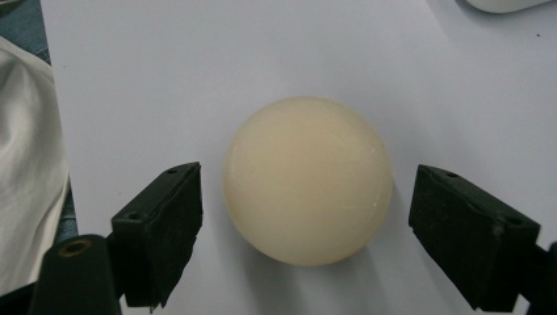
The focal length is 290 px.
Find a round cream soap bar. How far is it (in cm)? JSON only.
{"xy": [306, 179], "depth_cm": 10.4}
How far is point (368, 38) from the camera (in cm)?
16.2
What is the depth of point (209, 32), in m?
0.17
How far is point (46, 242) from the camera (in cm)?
21.0
